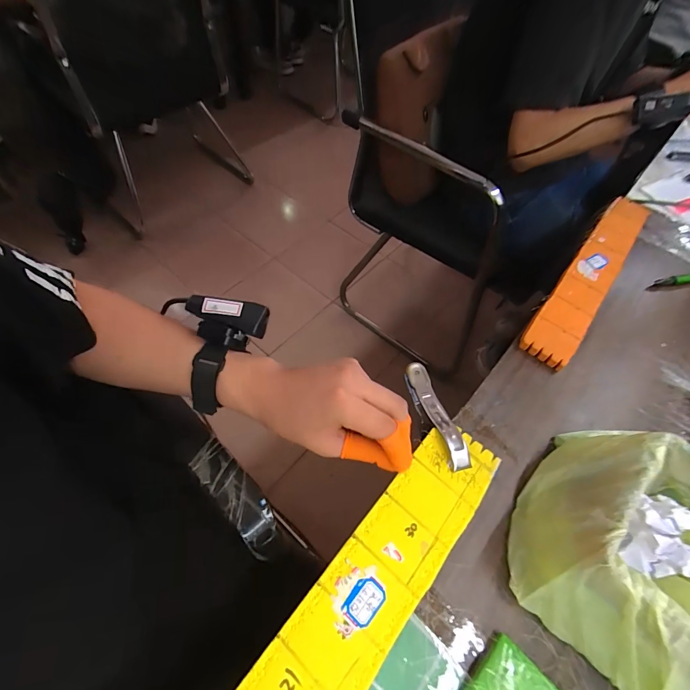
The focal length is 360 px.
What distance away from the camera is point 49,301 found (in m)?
0.263

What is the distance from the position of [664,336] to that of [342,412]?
0.410 meters

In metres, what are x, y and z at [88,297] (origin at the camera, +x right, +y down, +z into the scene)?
(-0.230, -0.042, 0.325)

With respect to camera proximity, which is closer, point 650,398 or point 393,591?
point 393,591

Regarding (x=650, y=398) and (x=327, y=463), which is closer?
(x=650, y=398)

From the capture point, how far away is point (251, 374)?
32.2 cm

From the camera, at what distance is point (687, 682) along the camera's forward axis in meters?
0.209

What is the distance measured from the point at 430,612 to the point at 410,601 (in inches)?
1.28

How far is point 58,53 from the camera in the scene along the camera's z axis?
0.960m

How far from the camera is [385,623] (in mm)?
256

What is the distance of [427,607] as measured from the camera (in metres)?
0.282

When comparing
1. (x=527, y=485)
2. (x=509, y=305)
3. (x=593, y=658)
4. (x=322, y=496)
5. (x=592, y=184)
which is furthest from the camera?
(x=322, y=496)

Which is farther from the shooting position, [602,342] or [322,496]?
[322,496]

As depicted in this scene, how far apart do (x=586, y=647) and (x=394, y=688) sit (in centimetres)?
13.8

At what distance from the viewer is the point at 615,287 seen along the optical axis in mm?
451

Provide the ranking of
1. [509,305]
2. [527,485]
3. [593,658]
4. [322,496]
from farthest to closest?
[322,496] > [509,305] > [527,485] > [593,658]

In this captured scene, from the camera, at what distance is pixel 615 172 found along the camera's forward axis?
0.768 metres

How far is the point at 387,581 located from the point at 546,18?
0.770 m

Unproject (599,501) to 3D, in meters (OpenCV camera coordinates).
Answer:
(0.181, 0.112, 0.259)

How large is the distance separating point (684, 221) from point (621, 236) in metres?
0.138

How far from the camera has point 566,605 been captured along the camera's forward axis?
250 mm

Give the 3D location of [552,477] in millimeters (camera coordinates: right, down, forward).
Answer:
(177, 113, 310)

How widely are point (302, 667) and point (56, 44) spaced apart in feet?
4.647
